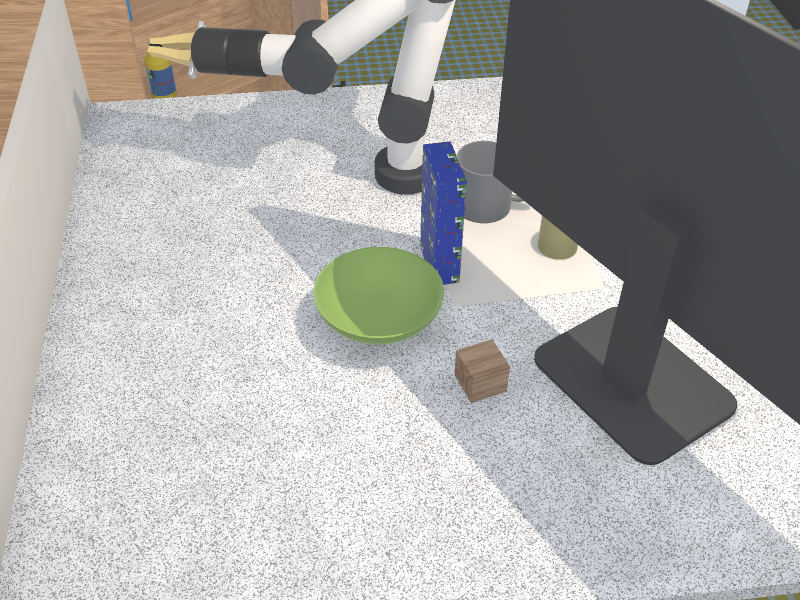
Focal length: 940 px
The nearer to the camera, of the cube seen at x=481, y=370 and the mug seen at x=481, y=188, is the cube.
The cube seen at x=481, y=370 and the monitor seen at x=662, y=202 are 29.7 centimeters apart.
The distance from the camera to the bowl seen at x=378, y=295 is 130.6 centimeters.
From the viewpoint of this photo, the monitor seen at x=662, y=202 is 101.6 centimeters away.
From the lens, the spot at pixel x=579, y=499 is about 107.8 centimeters away.
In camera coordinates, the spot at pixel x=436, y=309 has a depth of 124.8 centimeters.
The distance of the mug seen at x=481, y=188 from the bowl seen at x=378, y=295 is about 22.7 centimeters.
